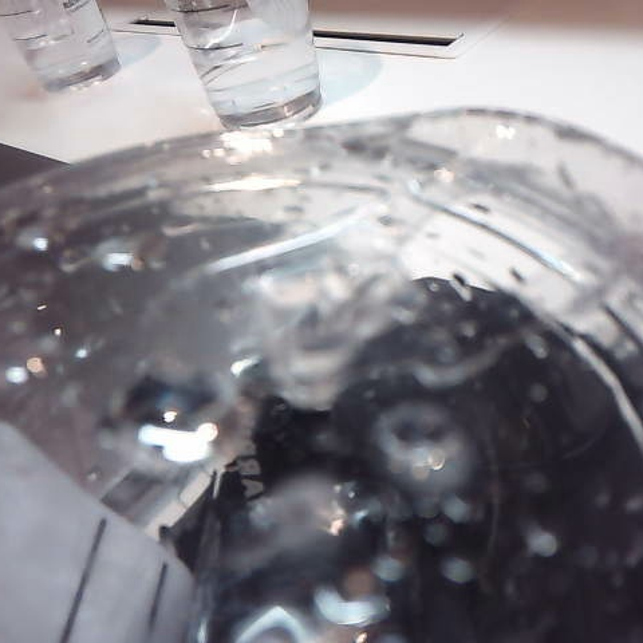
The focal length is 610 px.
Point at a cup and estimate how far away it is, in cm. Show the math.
Position in the image: (251, 50)
Edge pixels: (193, 65), (313, 48)
Span in pixels = sqrt((313 - 193)**2 + (65 - 48)**2) = 121 px
True span ~ 6.8 cm
Depth = focal length * true span / span in pixels = 610 * 6.8 / 121 = 34.3 cm
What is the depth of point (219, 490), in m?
0.238
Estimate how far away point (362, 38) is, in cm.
44.8
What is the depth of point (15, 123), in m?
0.454
